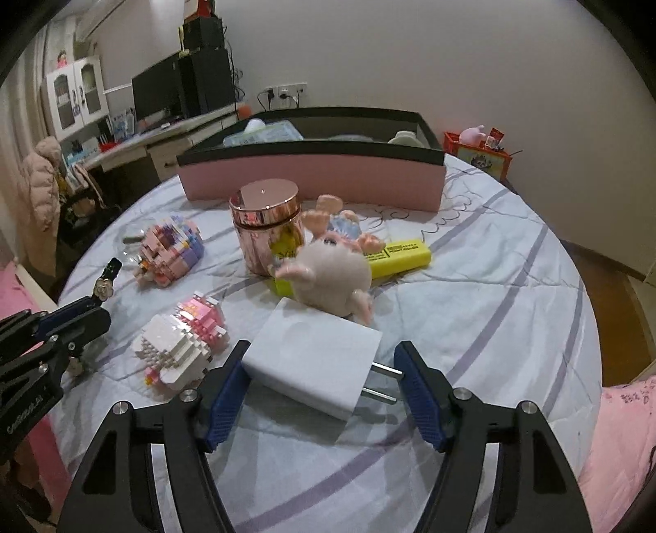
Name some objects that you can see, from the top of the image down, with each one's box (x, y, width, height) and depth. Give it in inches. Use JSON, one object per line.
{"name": "pink black box", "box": [178, 107, 268, 105], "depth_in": 7.6}
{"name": "pig figurine", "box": [459, 125, 28, 22], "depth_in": 34.8}
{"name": "red box", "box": [444, 132, 68, 51], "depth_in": 35.3}
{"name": "rose gold jar", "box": [229, 179, 76, 97], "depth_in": 5.4}
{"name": "pig figurine", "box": [301, 194, 84, 60], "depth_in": 5.0}
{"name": "purple pink block toy", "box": [135, 216, 69, 71], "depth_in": 6.4}
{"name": "pig figurine", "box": [273, 233, 100, 91], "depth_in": 4.0}
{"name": "yellow highlighter", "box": [366, 239, 66, 39], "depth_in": 6.0}

